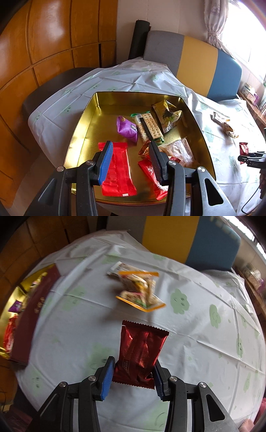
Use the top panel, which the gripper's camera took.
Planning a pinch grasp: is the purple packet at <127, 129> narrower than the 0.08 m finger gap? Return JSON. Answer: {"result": true}
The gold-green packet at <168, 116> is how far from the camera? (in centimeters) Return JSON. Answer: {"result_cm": 24.4}
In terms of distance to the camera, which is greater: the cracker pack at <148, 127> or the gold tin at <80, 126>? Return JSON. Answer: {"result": "cracker pack"}
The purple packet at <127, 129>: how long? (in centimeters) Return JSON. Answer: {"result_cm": 5.5}
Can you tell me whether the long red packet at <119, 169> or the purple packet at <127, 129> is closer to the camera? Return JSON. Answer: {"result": "long red packet"}
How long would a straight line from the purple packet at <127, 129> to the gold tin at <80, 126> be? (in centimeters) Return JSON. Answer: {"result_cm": 10.7}
